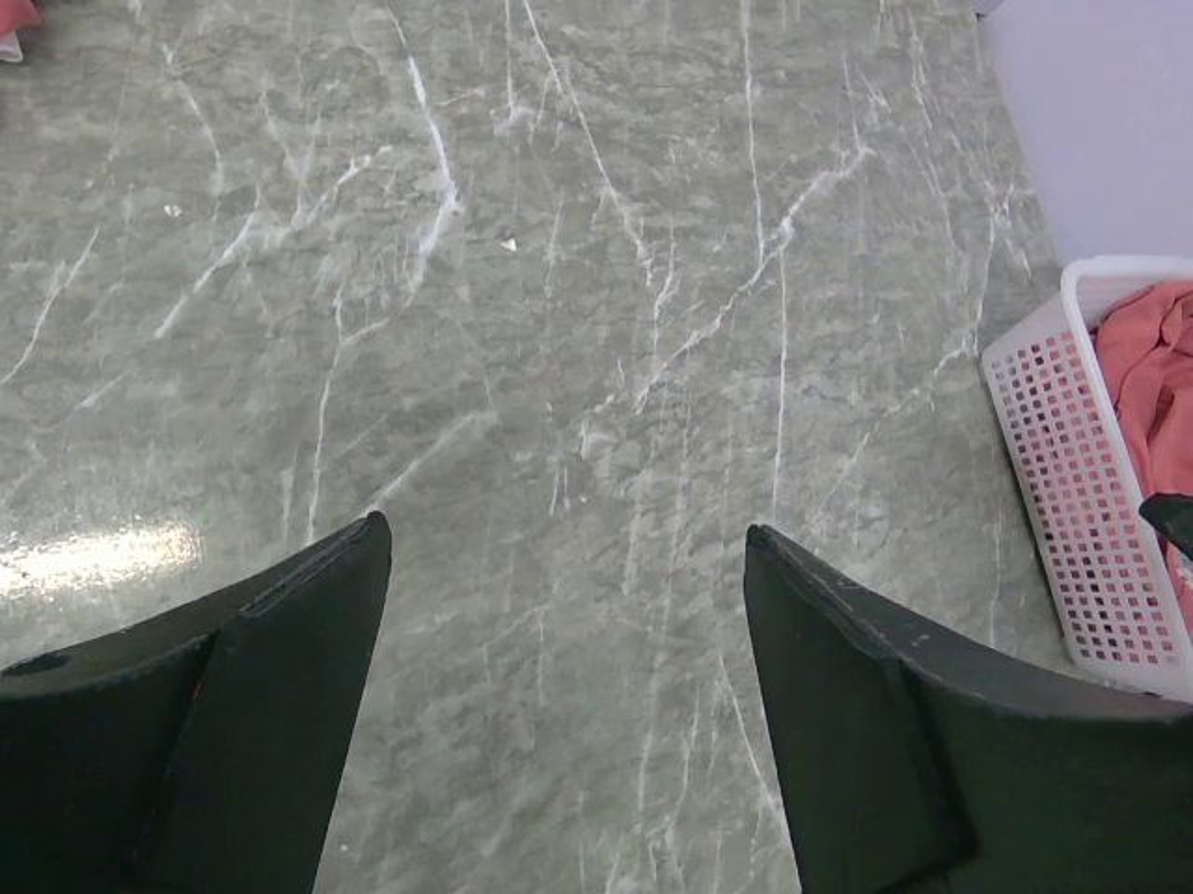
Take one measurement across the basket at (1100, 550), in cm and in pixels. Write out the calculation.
Physical size ~ 32.0 cm
Edges: (1087, 259), (1087, 669)
Size in the image = 669 - 259 = 410 px
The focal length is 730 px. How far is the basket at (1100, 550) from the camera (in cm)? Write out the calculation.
Distance = focal length * physical size / size in the image = 730 * 32.0 / 410 = 57.0 cm
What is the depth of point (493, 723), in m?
0.37
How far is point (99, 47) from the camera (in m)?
0.35
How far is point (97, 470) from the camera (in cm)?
31.6
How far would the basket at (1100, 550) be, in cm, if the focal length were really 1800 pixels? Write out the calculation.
Distance = focal length * physical size / size in the image = 1800 * 32.0 / 410 = 140.5 cm
